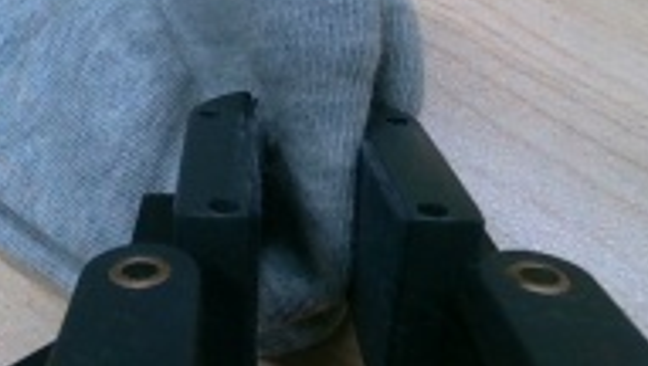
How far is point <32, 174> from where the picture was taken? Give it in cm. 10.2 cm
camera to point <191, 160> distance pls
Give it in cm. 7.8 cm
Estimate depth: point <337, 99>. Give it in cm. 8.4 cm
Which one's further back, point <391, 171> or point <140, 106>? Point <140, 106>
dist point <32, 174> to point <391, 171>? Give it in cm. 5.3 cm
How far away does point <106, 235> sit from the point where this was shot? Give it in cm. 9.7 cm
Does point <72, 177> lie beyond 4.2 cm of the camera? Yes
